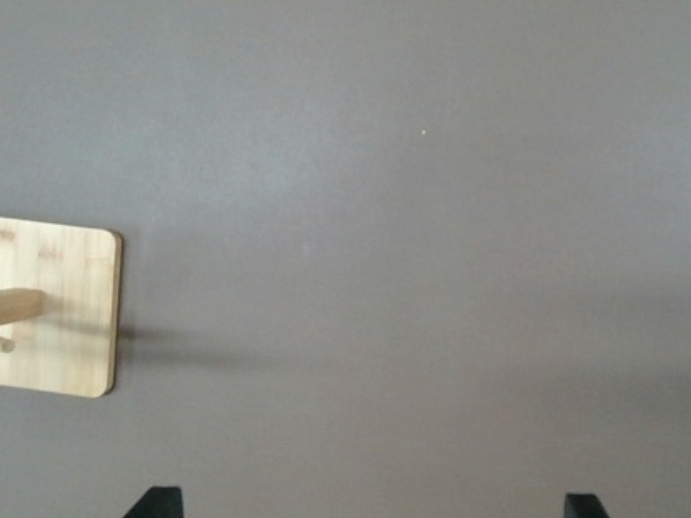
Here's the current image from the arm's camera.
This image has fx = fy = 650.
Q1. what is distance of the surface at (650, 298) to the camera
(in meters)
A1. Approximately 0.562 m.

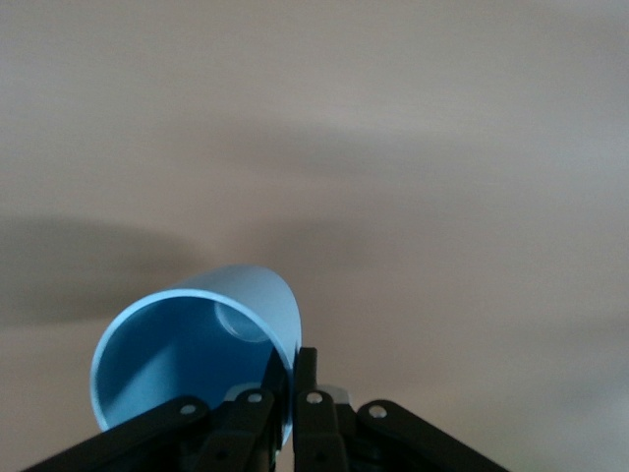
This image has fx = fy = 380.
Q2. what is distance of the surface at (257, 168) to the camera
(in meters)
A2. Approximately 0.301 m.

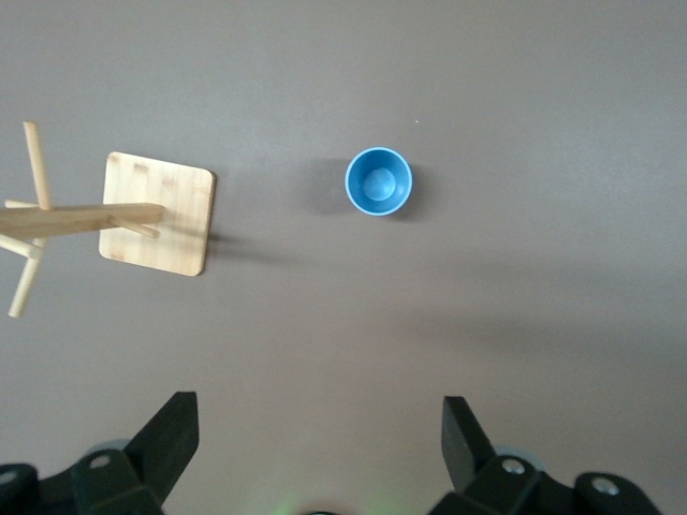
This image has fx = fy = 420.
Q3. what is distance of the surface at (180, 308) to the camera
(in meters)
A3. Approximately 0.642 m.

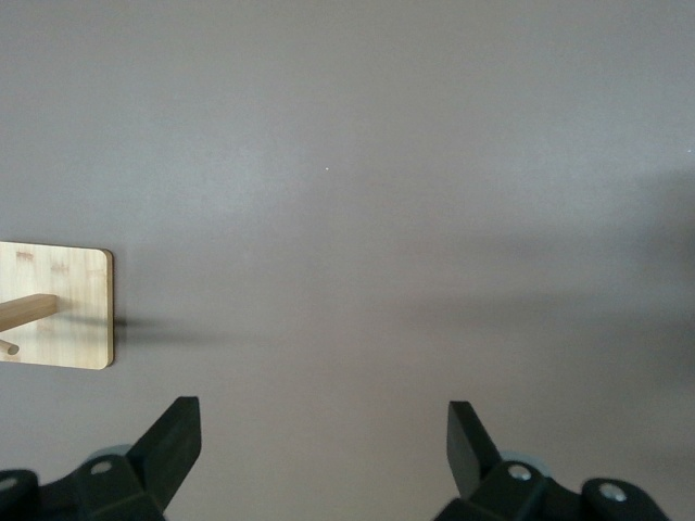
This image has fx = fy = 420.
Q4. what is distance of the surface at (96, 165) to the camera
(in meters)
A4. Approximately 0.525 m.

